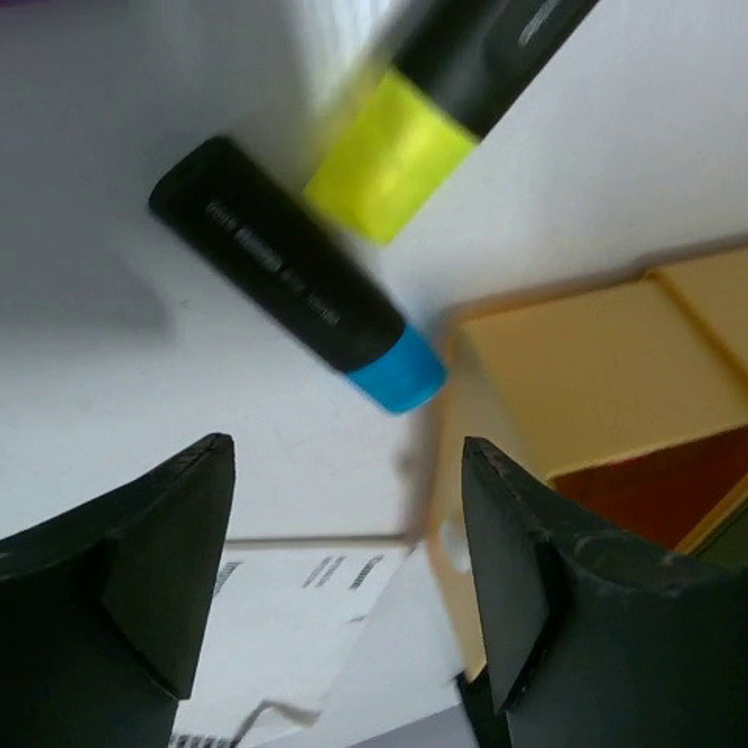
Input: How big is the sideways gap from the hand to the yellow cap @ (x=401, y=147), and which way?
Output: Probably 0.5 in right.
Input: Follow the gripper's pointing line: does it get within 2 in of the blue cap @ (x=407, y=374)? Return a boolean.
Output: True
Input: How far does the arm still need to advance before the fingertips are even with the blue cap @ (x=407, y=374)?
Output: 1.5 in or so.
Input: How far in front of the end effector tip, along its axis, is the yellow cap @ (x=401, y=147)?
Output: Roughly 1.5 in.
